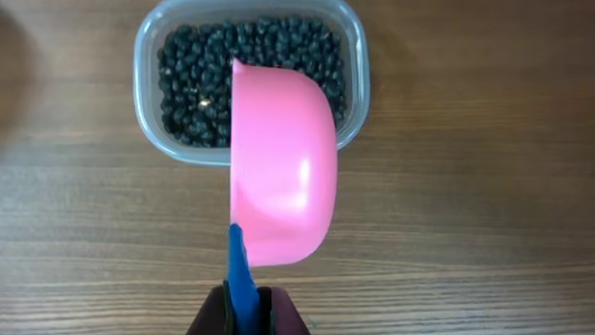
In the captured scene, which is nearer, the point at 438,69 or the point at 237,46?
the point at 237,46

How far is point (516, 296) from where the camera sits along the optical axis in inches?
15.33

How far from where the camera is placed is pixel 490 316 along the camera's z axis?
387 millimetres

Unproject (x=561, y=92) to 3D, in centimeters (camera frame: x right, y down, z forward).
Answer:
(22.9, -6.6, 39.2)

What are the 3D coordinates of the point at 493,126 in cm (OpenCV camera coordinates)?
(16.8, -3.6, 38.5)

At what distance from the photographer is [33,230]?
0.34 metres

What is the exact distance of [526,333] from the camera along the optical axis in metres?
0.39

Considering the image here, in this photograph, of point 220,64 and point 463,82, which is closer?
point 220,64

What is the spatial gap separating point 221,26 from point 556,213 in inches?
12.88

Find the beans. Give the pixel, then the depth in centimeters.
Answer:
(204, 70), 30.5 centimeters

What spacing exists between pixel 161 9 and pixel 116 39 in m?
0.09

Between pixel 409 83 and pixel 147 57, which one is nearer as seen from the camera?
pixel 147 57

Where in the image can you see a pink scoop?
[283,168]

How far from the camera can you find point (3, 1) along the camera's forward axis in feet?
1.08

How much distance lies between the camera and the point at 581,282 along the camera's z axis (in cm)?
39.6

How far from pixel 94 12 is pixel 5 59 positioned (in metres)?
0.09

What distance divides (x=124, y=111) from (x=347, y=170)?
0.649 feet

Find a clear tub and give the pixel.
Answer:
(357, 65)

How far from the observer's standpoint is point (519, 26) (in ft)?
1.27

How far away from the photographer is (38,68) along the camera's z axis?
0.33 metres
